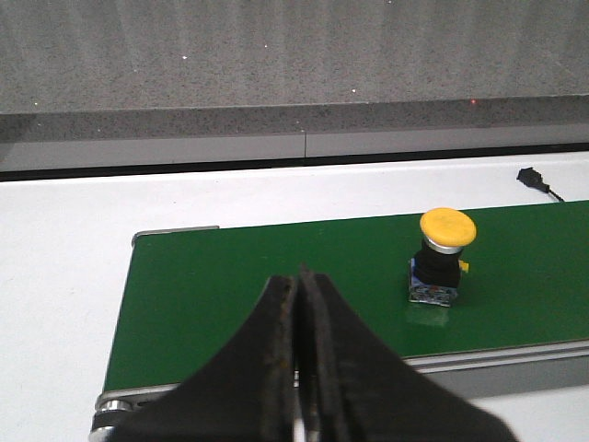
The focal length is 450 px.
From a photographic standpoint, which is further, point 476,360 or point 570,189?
point 570,189

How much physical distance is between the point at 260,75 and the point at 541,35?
0.45 meters

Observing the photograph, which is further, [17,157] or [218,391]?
[17,157]

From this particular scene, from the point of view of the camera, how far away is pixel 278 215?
0.54m

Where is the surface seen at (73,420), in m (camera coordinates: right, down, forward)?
(-0.174, 0.171, 0.355)

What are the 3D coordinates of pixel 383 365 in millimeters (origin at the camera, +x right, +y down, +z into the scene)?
(14, 27, 74)

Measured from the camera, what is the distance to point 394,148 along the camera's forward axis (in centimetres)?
62.4

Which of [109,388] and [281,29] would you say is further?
[281,29]

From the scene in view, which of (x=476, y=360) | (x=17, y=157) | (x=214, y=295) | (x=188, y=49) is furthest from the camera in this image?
(x=188, y=49)

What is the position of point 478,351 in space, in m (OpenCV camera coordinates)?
(0.132, 0.109, 0.329)

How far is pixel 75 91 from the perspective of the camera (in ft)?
1.86

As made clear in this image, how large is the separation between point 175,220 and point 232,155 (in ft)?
0.41

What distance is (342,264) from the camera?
0.39 meters

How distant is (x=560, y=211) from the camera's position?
0.44m

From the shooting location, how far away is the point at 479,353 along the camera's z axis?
32.9 cm

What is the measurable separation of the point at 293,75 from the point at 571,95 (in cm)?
35.8

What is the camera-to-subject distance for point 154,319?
1.141 ft

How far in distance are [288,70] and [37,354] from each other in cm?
44.1

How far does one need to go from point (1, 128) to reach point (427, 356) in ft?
1.74

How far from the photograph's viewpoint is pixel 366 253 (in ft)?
1.31

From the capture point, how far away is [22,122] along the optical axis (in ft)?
1.76

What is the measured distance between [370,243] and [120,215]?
0.30 m

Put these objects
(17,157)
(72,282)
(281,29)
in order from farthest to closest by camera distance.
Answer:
(281,29) → (17,157) → (72,282)
